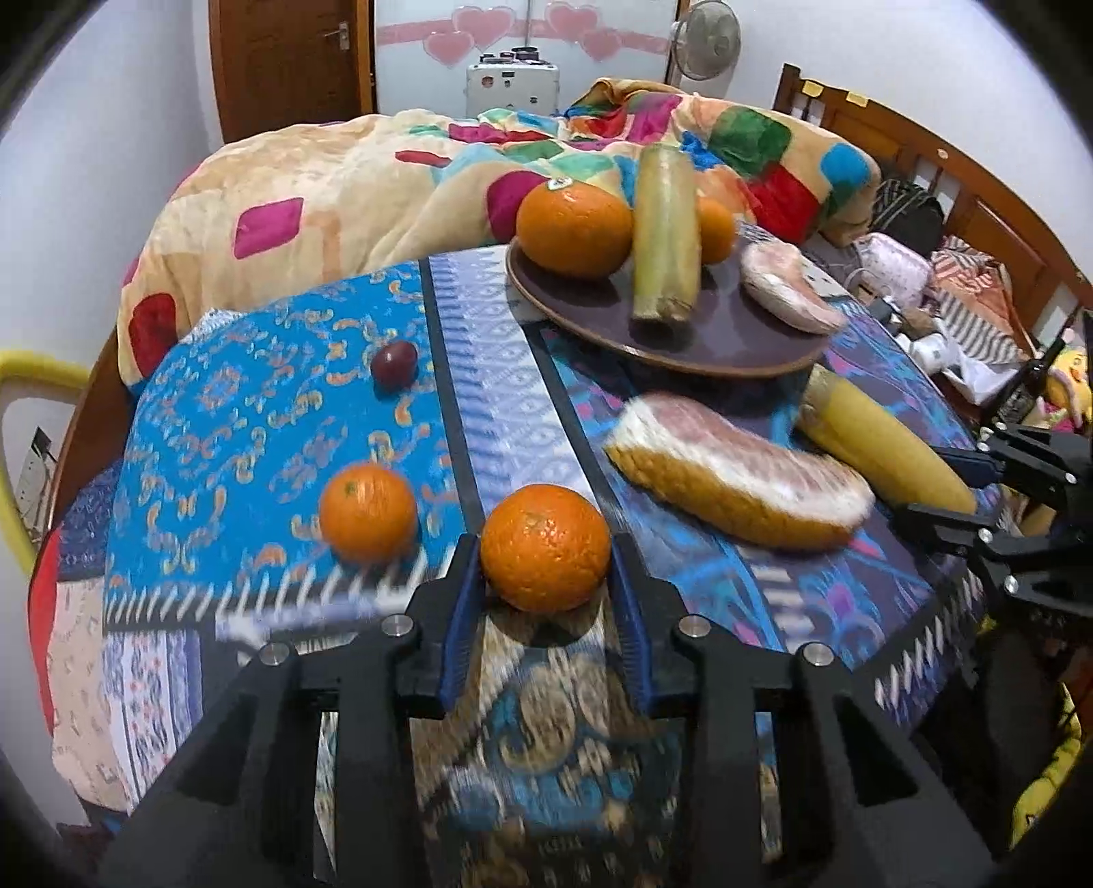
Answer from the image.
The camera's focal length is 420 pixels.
Destination is the cloth at column 547, row 752. Moving the brown plate at column 684, row 342 there: closer to the camera or farther from the camera? Answer in JSON. -> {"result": "closer"}
Depth check: is the brown plate at column 684, row 342 closer to or farther from the camera than the orange at column 545, row 547 is? Answer closer or farther. Answer in JSON. -> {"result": "farther"}
Is the orange at column 545, row 547 too wide to go between the gripper's fingers at their full opening of 0.7 in? Answer in JSON. -> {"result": true}
